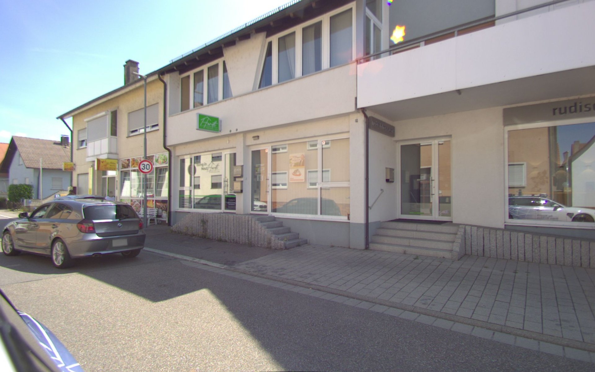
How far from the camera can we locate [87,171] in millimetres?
19740

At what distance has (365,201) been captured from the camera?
780 centimetres

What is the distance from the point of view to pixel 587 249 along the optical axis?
5894 mm

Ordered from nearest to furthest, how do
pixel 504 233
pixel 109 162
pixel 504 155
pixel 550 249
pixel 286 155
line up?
pixel 550 249 < pixel 504 233 < pixel 504 155 < pixel 286 155 < pixel 109 162

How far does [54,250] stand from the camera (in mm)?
6498

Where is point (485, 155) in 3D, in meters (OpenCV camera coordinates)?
(4.91, -0.74, 7.88)

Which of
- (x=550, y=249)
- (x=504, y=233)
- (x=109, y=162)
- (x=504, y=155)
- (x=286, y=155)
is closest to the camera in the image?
(x=550, y=249)

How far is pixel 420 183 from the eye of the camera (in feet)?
38.5

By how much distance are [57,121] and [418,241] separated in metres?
24.3

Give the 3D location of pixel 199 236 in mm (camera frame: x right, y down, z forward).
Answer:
(-3158, 1676, 10464)

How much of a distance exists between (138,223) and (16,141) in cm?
3878

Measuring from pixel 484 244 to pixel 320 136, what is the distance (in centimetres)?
480

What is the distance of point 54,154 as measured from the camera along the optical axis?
3541 centimetres

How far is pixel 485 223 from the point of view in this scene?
7833 mm

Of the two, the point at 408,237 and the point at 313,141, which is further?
the point at 313,141

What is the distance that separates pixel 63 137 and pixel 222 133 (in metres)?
37.2

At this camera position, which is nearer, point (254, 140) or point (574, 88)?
point (574, 88)

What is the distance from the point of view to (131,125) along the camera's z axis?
16267 millimetres

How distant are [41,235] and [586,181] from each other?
15.4 metres

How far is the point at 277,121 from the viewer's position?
9349mm

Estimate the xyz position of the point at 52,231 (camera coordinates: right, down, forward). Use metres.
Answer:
(-5.10, 0.96, 6.57)

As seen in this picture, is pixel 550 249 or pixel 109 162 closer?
pixel 550 249

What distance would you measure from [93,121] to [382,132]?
16725 mm
